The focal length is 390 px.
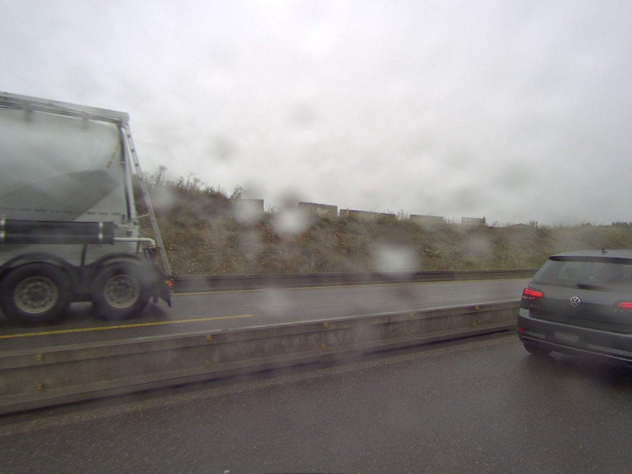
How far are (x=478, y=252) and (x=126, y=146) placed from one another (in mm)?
26199

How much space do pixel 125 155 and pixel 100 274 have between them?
215 cm

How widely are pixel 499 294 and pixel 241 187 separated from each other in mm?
18326

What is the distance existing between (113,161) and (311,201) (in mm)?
24227

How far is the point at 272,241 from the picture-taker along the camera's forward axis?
19.4 metres

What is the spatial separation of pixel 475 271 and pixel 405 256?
461cm

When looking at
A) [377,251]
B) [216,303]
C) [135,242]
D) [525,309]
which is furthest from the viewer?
[377,251]

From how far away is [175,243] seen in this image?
8071mm

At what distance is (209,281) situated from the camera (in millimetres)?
8169

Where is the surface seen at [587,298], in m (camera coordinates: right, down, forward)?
(2.77, 0.60, 4.04)

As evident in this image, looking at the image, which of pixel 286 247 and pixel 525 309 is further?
pixel 286 247

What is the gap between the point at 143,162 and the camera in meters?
7.36

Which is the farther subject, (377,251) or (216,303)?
(377,251)

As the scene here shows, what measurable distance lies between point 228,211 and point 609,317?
17.7 m

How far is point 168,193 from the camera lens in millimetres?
8097

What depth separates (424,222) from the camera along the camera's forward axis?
2792cm

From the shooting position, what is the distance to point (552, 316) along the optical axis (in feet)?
13.9

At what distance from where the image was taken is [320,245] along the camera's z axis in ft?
69.2

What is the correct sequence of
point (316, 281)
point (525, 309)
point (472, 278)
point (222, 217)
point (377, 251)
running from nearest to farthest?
point (525, 309) < point (316, 281) < point (472, 278) < point (222, 217) < point (377, 251)

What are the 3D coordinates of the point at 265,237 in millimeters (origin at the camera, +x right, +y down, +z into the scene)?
(-2584, 26, 19733)

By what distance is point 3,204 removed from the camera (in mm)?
6279

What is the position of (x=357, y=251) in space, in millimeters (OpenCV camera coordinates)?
(2349, 792, 22058)

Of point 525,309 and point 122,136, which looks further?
point 122,136
